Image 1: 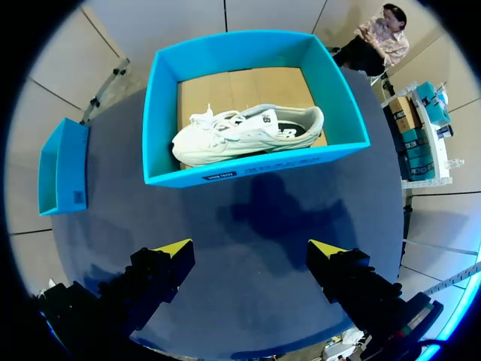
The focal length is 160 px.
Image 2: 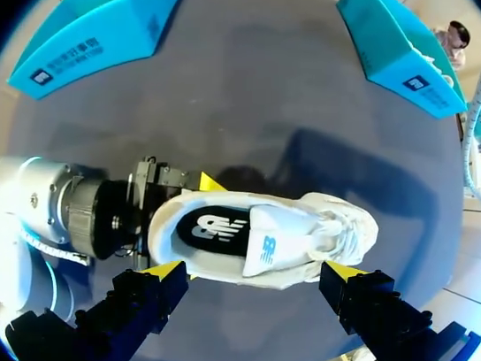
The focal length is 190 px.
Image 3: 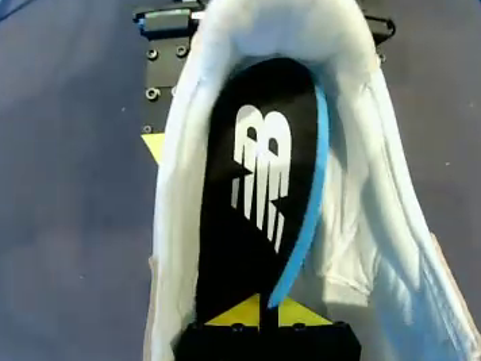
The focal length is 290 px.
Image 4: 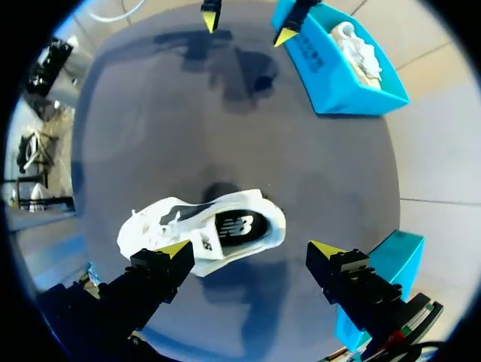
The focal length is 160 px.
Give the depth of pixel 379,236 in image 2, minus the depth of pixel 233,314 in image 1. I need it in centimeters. -5.2 centimeters
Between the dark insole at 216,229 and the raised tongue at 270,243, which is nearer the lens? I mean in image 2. the raised tongue
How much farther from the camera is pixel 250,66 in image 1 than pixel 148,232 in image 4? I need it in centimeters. 15.2 centimeters
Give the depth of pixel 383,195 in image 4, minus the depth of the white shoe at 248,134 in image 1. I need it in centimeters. 12.3 centimeters
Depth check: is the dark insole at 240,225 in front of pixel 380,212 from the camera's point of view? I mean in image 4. yes
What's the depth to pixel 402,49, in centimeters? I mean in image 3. approximately 17.6 centimeters
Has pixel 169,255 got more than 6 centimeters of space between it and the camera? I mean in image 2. yes
